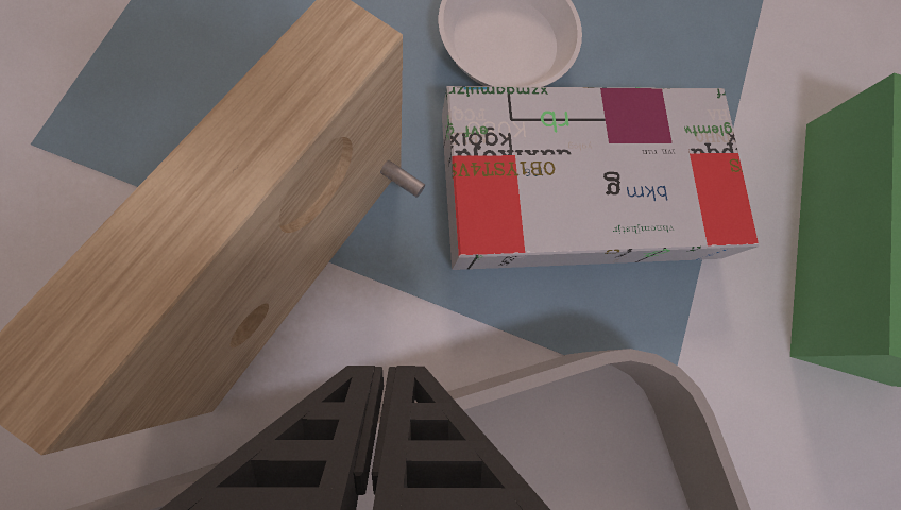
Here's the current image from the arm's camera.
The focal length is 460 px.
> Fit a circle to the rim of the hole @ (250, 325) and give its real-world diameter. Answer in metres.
~0.018 metres
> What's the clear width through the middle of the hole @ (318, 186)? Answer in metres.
~0.032 metres
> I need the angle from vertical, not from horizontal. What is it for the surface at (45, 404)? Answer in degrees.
~90 degrees
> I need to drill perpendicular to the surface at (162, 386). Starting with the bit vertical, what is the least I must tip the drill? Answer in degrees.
~90 degrees
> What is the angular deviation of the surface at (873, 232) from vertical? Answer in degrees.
~0 degrees
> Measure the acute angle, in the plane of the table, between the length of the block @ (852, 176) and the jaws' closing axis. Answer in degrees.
~75 degrees
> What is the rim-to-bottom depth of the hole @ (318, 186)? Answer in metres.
~0.003 metres
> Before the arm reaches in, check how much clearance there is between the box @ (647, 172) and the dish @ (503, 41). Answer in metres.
~0.004 metres
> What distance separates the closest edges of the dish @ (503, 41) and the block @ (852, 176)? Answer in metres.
~0.127 metres
